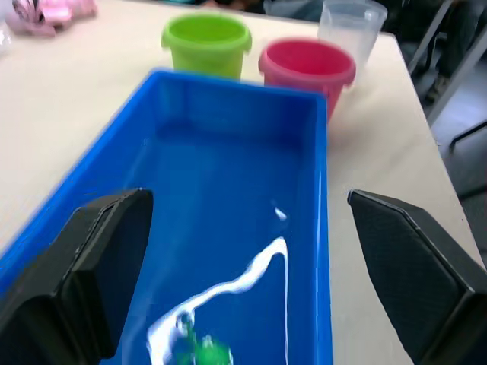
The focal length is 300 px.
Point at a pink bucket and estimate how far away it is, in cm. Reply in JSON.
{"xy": [290, 53], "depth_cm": 39.2}
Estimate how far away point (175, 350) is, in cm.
19.4
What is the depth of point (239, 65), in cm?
38.4
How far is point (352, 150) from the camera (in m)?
0.373
